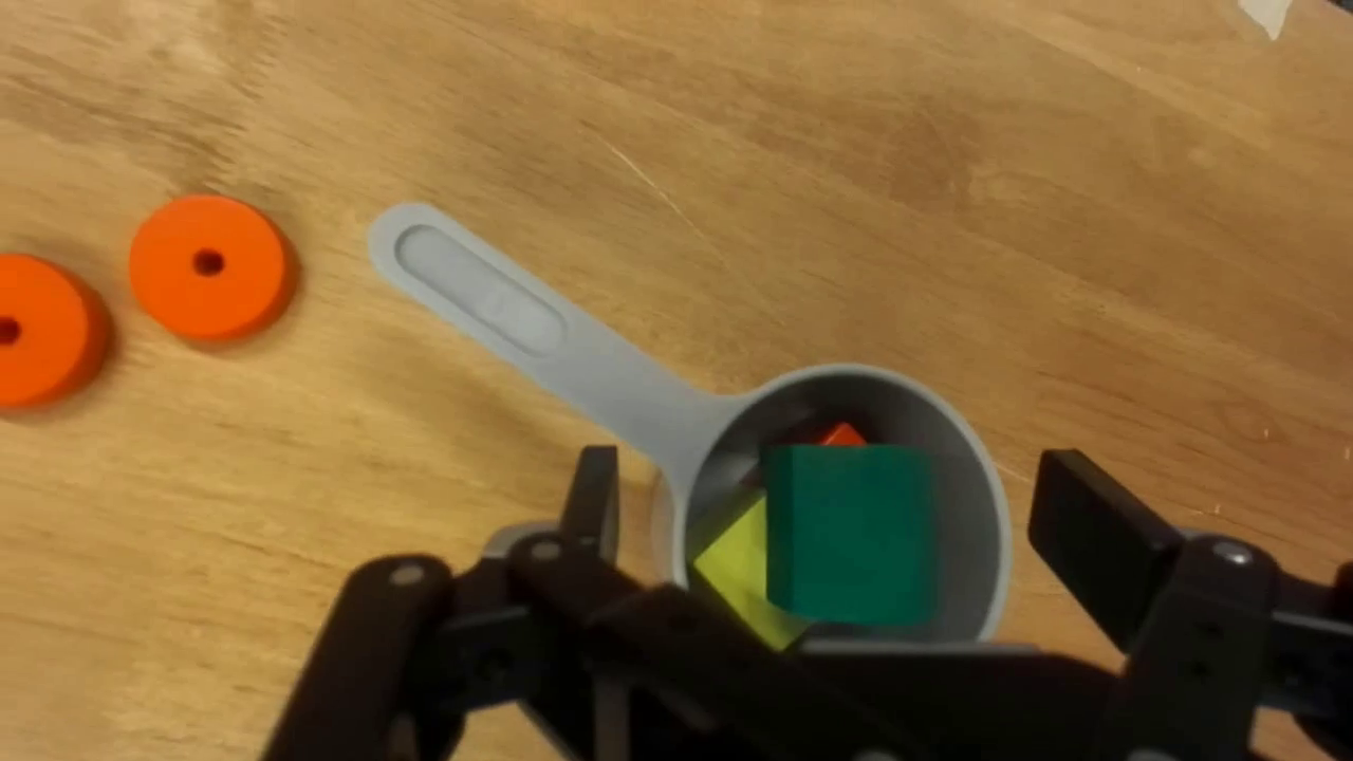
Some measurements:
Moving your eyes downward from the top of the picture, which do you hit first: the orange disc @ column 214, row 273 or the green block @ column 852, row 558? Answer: The orange disc.
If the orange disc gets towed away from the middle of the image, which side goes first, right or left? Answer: Left.
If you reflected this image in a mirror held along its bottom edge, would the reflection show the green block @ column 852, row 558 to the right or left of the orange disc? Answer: Right.
